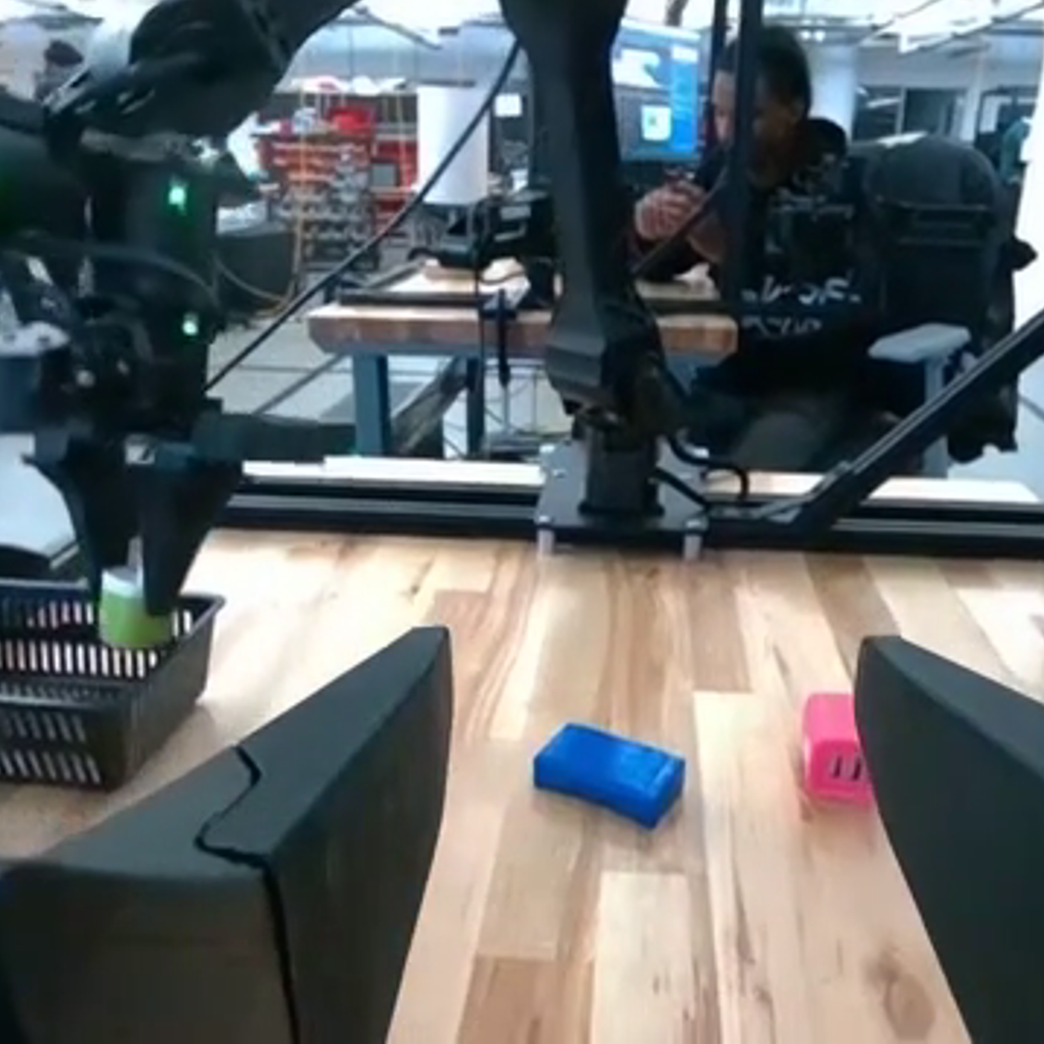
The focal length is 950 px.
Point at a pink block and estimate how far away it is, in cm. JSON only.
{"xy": [838, 780], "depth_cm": 42.7}
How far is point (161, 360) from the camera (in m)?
0.414
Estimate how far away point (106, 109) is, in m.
0.403
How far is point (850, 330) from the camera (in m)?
1.719
